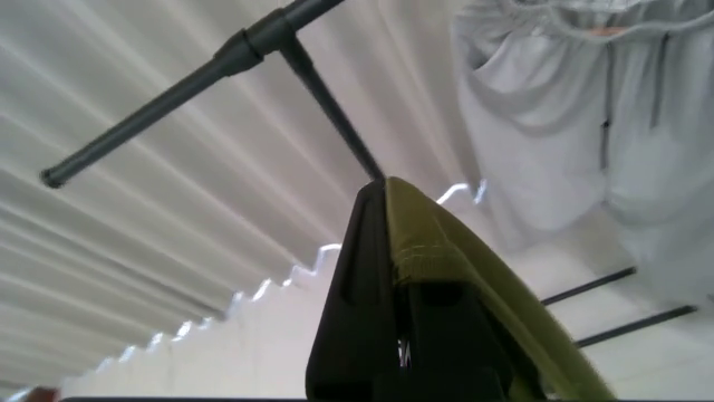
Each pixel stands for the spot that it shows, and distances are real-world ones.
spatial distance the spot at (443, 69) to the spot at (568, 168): 0.569 m
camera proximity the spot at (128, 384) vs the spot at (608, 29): the spot at (608, 29)
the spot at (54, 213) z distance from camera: 1.197 m
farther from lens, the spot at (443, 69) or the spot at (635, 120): the spot at (443, 69)
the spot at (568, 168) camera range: 0.639 m
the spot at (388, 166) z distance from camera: 1.311 m
